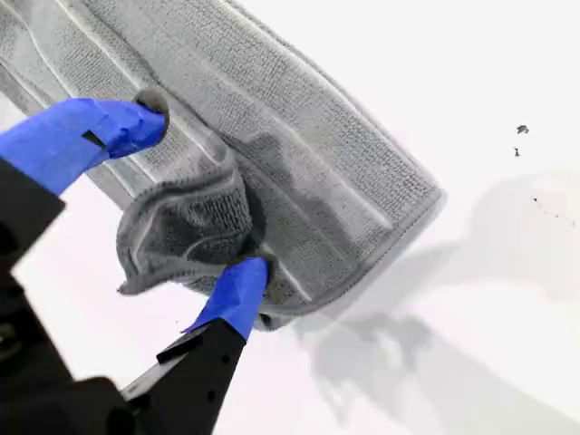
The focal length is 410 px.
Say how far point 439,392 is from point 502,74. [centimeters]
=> Roughly 15.1 centimeters.
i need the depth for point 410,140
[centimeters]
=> It's about 17.1 centimeters away.
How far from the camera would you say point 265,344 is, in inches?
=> Around 9.6 inches.
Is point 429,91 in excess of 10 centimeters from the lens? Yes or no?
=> Yes
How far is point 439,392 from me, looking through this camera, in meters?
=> About 0.207 meters.
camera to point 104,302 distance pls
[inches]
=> Depth: 11.3 inches.
